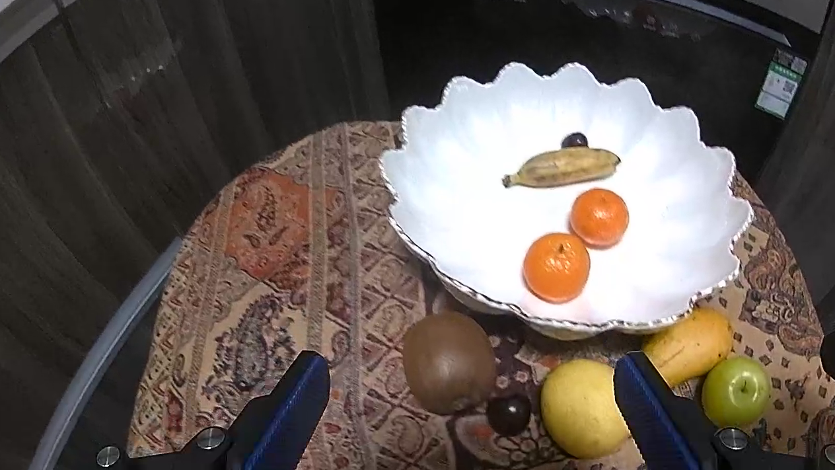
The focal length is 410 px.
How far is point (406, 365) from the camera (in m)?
0.226
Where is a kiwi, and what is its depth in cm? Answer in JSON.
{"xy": [449, 359], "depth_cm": 22.0}
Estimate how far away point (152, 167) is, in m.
0.343
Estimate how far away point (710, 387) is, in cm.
21.4
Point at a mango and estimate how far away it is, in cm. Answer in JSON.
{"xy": [690, 344], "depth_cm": 23.2}
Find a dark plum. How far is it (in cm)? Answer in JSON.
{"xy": [508, 414], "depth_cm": 22.3}
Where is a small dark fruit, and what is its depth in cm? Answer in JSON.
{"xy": [574, 139], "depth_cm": 36.1}
